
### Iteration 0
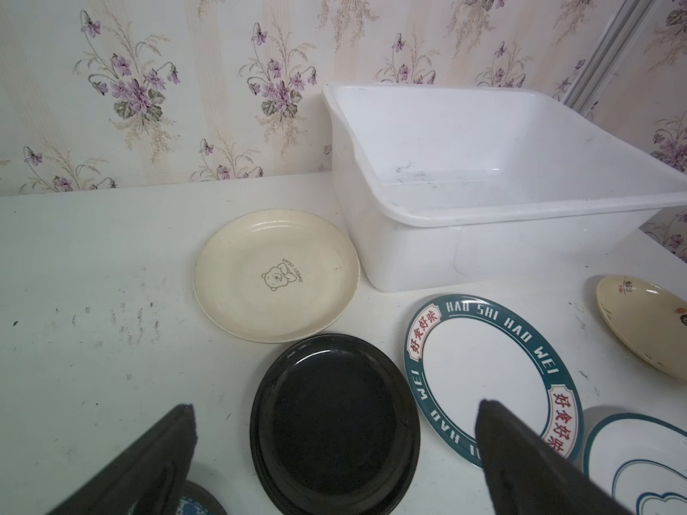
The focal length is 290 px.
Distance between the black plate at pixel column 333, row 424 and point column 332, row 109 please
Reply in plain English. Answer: Straight-line distance, the black plate at pixel column 333, row 424 to point column 332, row 109: 34.6 cm.
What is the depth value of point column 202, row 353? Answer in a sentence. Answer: From the viewpoint of this photo, point column 202, row 353 is 30.1 cm away.
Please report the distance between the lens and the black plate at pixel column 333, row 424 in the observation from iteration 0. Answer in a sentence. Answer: Seen from the camera, the black plate at pixel column 333, row 424 in the observation from iteration 0 lies at a depth of 27.1 cm.

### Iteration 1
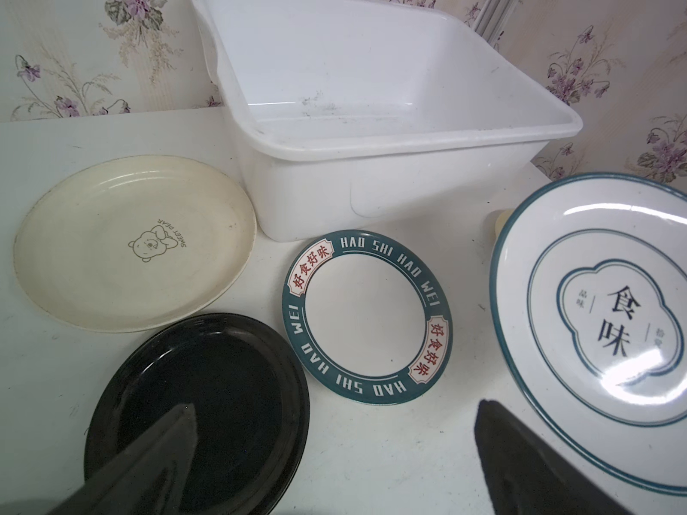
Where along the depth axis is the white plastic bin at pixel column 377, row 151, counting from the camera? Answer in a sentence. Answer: The picture puts the white plastic bin at pixel column 377, row 151 at a depth of 24.0 cm.

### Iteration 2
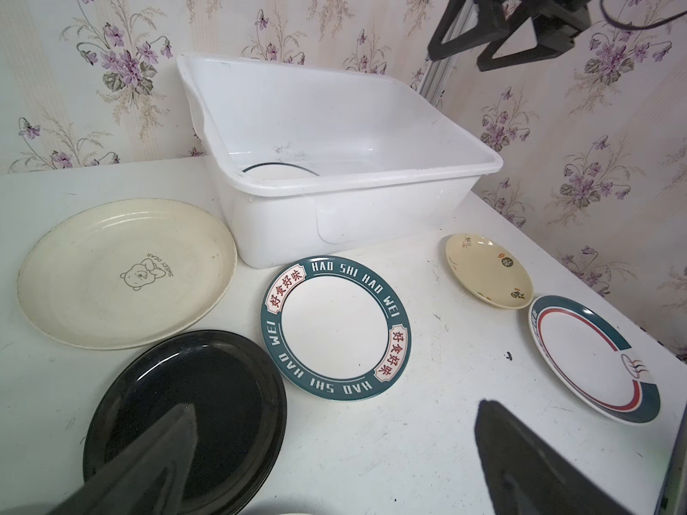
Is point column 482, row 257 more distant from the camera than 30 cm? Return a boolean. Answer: true
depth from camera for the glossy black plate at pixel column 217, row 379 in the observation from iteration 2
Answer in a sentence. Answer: The distance between the lens and the glossy black plate at pixel column 217, row 379 in the observation from iteration 2 is 27.4 cm.

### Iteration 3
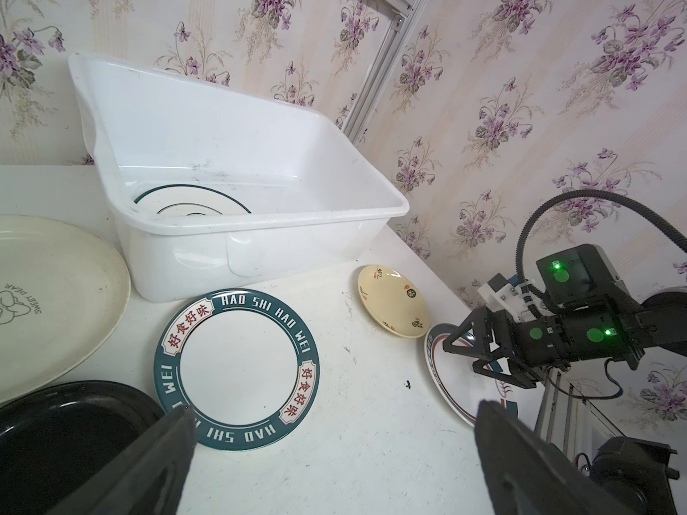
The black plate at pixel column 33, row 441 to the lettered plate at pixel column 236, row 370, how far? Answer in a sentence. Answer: Between the black plate at pixel column 33, row 441 and the lettered plate at pixel column 236, row 370, the distance is 16.1 cm.
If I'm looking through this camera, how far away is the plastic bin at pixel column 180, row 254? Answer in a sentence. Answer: Relative to the camera, the plastic bin at pixel column 180, row 254 sits at a depth of 28.3 cm.

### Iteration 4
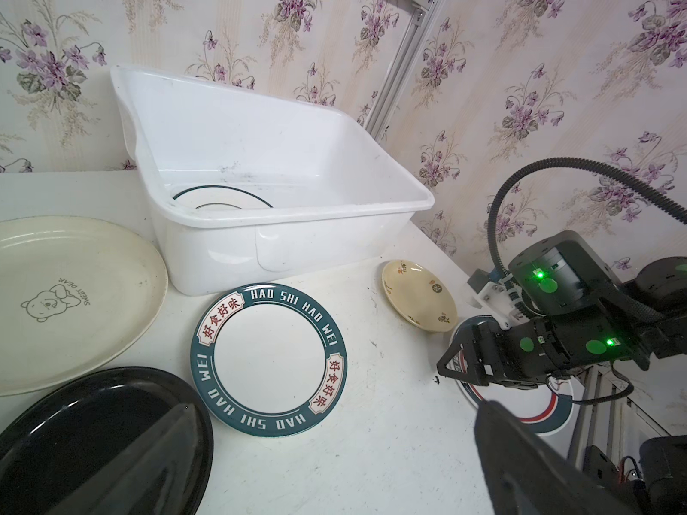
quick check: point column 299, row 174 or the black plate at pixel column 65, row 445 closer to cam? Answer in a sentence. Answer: From the camera's viewpoint, the closer of point column 299, row 174 and the black plate at pixel column 65, row 445 is the black plate at pixel column 65, row 445.
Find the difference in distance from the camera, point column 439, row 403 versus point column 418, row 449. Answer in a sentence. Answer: The depth of point column 439, row 403 exceeds that of point column 418, row 449 by 5.7 cm.
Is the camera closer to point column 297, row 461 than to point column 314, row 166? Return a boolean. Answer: true

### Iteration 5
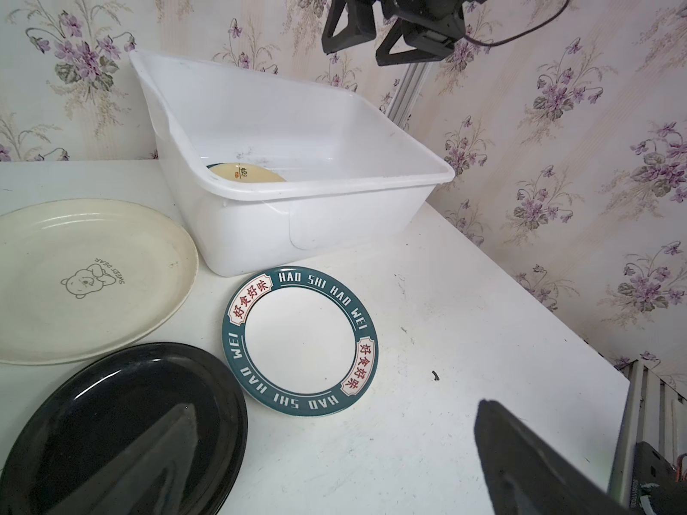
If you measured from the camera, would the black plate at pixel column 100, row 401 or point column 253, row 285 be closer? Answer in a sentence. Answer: The black plate at pixel column 100, row 401 and point column 253, row 285 differ in depth, and the closer of them is the black plate at pixel column 100, row 401.
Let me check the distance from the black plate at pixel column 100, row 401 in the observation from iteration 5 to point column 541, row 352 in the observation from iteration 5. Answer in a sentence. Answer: The vector from the black plate at pixel column 100, row 401 in the observation from iteration 5 to point column 541, row 352 in the observation from iteration 5 has a length of 58.1 cm.
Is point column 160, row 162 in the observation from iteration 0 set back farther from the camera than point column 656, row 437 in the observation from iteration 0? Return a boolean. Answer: true
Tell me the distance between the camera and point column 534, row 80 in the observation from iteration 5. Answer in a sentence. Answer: The depth of point column 534, row 80 in the observation from iteration 5 is 60.2 cm.
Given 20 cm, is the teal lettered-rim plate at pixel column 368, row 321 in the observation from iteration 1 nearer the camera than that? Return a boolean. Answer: false
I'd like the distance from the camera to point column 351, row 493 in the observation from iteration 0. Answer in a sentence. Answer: The distance from the camera to point column 351, row 493 in the observation from iteration 0 is 23.4 cm.
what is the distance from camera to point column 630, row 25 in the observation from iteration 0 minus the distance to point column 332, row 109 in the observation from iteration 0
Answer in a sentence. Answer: The front-to-back separation from point column 332, row 109 in the observation from iteration 0 back to point column 630, row 25 in the observation from iteration 0 is 19.0 cm.
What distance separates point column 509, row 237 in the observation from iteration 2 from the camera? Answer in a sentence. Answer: The depth of point column 509, row 237 in the observation from iteration 2 is 59.6 cm.
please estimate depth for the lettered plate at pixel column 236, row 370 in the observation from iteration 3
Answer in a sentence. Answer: The camera is separated from the lettered plate at pixel column 236, row 370 in the observation from iteration 3 by 32.8 cm.
